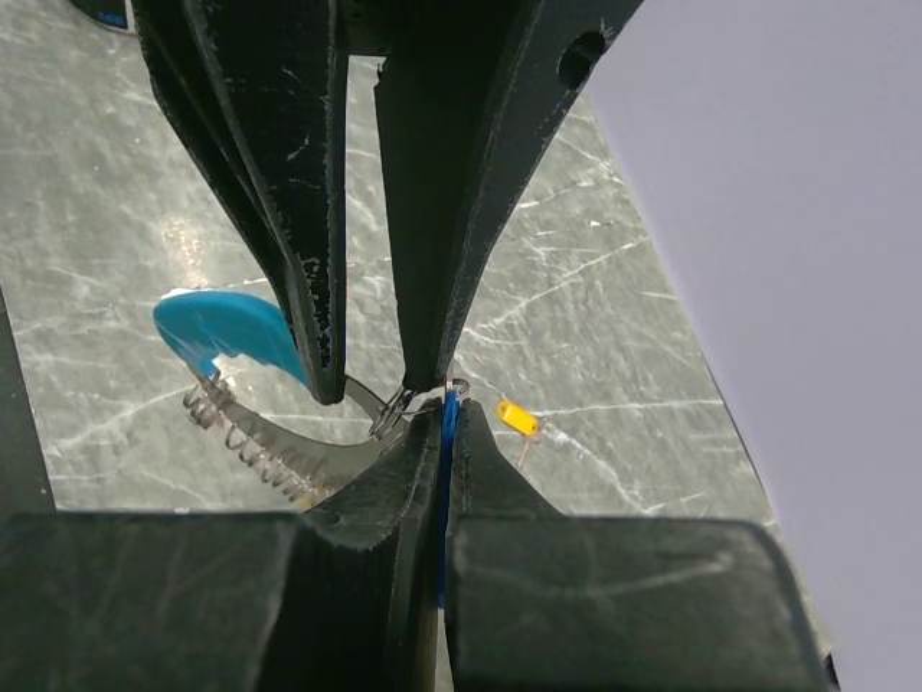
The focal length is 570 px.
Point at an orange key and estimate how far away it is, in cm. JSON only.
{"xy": [517, 418], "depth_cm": 58.3}
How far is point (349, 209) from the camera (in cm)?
57.5
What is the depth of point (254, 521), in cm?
3.4
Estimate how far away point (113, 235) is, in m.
0.462
